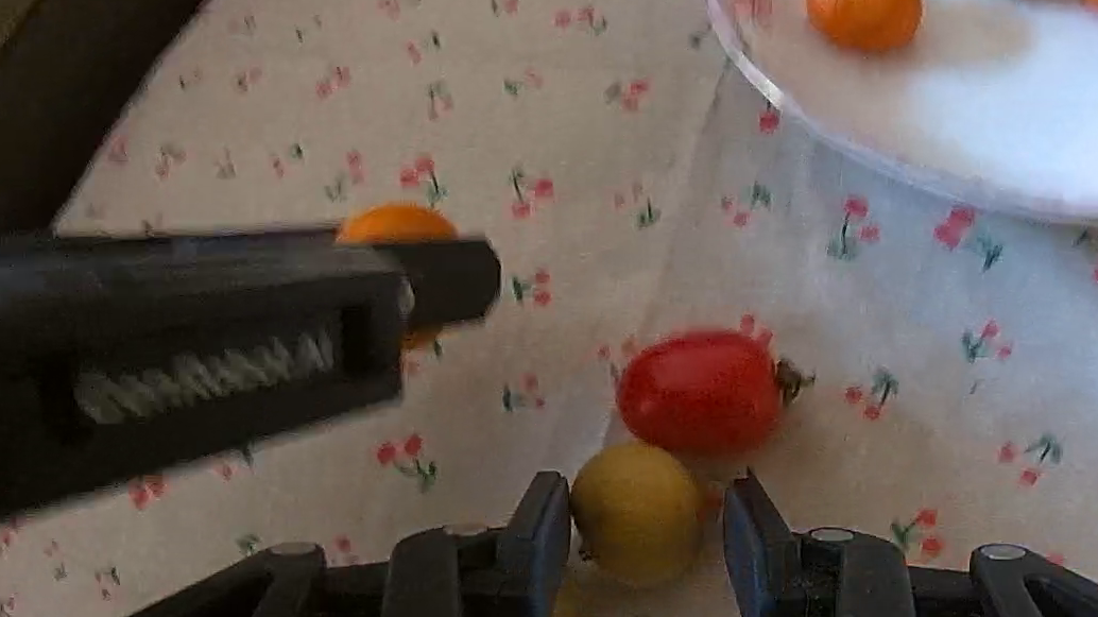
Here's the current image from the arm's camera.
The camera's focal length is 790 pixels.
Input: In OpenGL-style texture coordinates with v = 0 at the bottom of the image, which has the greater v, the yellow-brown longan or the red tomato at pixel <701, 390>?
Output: The red tomato.
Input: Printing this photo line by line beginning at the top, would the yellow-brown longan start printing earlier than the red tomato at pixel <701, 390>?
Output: No.
